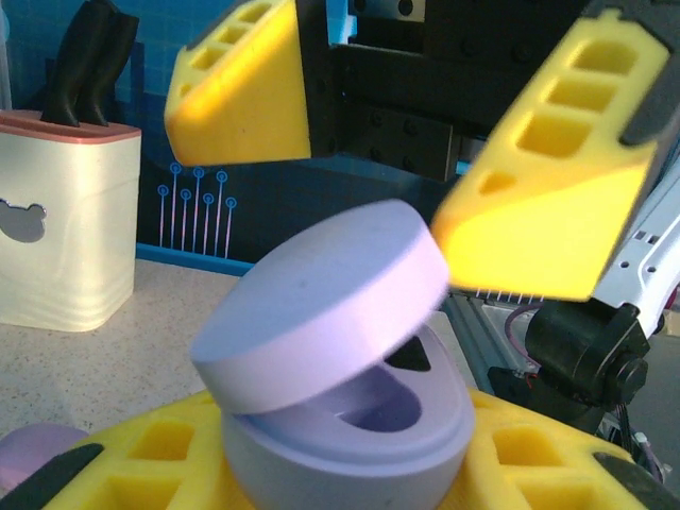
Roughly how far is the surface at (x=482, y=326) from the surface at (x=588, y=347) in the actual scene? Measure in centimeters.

The surface at (x=588, y=347) lies at a distance from the surface at (x=482, y=326) of about 27.9 cm.

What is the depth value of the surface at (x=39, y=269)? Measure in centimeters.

The estimated depth of the surface at (x=39, y=269) from the camera is 39.8 cm.

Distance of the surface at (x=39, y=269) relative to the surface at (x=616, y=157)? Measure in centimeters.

The Euclidean distance from the surface at (x=616, y=157) to the surface at (x=39, y=269) measures 47.3 cm.

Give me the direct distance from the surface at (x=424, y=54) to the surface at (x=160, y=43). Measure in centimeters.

The real-world distance between the surface at (x=424, y=54) and the surface at (x=160, y=43) is approximately 57.6 cm.

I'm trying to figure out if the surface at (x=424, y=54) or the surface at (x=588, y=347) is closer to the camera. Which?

In the depth comparison of the surface at (x=424, y=54) and the surface at (x=588, y=347), the closer one is the surface at (x=424, y=54).

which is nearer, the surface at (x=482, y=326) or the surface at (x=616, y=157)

Of the surface at (x=616, y=157) and the surface at (x=482, y=326), the one nearer the lens is the surface at (x=616, y=157).

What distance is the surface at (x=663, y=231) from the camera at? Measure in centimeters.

In this image, the depth of the surface at (x=663, y=231) is roughly 33.3 cm.

